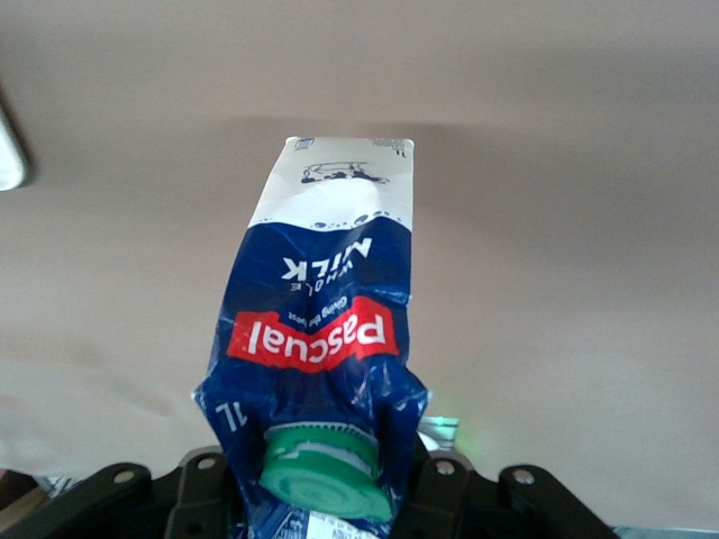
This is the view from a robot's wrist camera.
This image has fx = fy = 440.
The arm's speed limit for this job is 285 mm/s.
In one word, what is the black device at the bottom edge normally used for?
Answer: Gripping
Measure the point at <316, 478> to the carton seen at <320, 337>, straight line. In inches, please.
Answer: About 1.5 inches
Please report how much more distance separates the camera from the point at <39, 224> than from the carton seen at <320, 337>. In inches, please.
Answer: About 13.0 inches
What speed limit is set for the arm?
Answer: 285 mm/s
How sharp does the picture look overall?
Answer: Slightly soft and grainy
I wonder if the point at <617, 290> is further away from the camera than the point at <316, 478>.
Answer: Yes
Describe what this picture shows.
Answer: A blue, white and red Pascual whole milk carton with a green cap appears upside down between black gripper fingers, against a plain pale surface.
Calculate the distance from the point at <105, 35> to the point at <299, 275>. In inches, please.
Answer: About 12.8 inches
